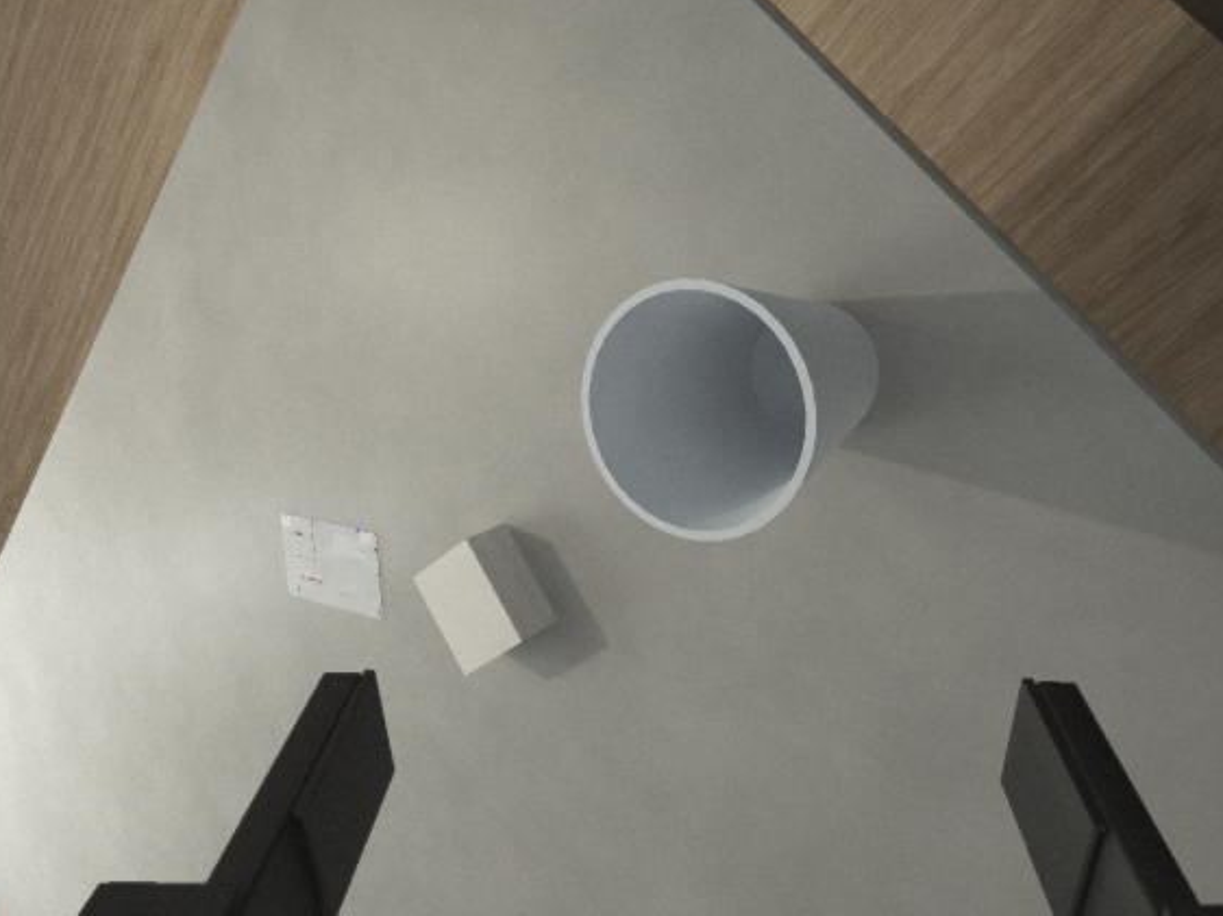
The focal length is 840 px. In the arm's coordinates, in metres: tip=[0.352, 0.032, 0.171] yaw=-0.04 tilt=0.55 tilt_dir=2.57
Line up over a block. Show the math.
Block: pixel (484, 597)
Spot straight below the gripper: (960, 451)
Gap right in the image ≈ -0.216 m
Gap up in the image ≈ -0.093 m
Image right, in the arm's axes = (cos(yaw), sin(yaw)) = (cos(-0.04), sin(-0.04)) = (0.999, -0.040)
Image up, in the arm's axes = (-sin(yaw), cos(yaw)) = (0.040, 0.999)
Move = gap right × image right + gap up × image up = -0.216 × (0.999, -0.040) + (-0.093) × (0.040, 0.999) = (-0.220, -0.084) m
Goal = tip + move = (0.352, 0.032) + (-0.220, -0.084) = (0.132, -0.052) m
Distance to move = √((-0.220)² + (-0.084)²) = 0.235 m
Lined up before moving (within 0.02 m)? 0.235 ≥ 0.02, so no
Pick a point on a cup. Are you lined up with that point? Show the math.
Cup: pixel (721, 401)
Spot straight below the gripper: (960, 451)
Gap right in the image ≈ -0.087 m
Gap up in the image ≈ 0.017 m
Image right, in the arm's axes = (cos(yaw), sin(yaw)) = (cos(-0.04), sin(-0.04)) = (0.999, -0.040)
Image up, in the arm's axes = (-sin(yaw), cos(yaw)) = (0.040, 0.999)
Move = gap right × image right + gap up × image up = -0.087 × (0.999, -0.040) + 0.017 × (0.040, 0.999) = (-0.086, 0.020) m
Goal = tip + move = (0.352, 0.032) + (-0.086, 0.020) = (0.266, 0.052) m
Distance to move = √((-0.086)² + 0.020²) = 0.088 m
Lined up (within 0.02 m)? 0.088 ≥ 0.02, so no
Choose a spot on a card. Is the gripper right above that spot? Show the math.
Card: pixel (334, 564)
Spot straight below the gripper: (960, 451)
Gap right in the image ≈ -0.364 m
Gap up in the image ≈ -0.112 m
Image right, in the arm's axes = (cos(yaw), sin(yaw)) = (cos(-0.04), sin(-0.04)) = (0.999, -0.040)
Image up, in the arm's axes = (-sin(yaw), cos(yaw)) = (0.040, 0.999)
Move = gap right × image right + gap up × image up = -0.364 × (0.999, -0.040) + (-0.112) × (0.040, 0.999) = (-0.368, -0.097) m
Goal = tip + move = (0.352, 0.032) + (-0.368, -0.097) = (-0.016, -0.065) m
Distance to move = √((-0.368)² + (-0.097)²) = 0.381 m
Lined up (within 0.02 m)? 0.381 ≥ 0.02, so no
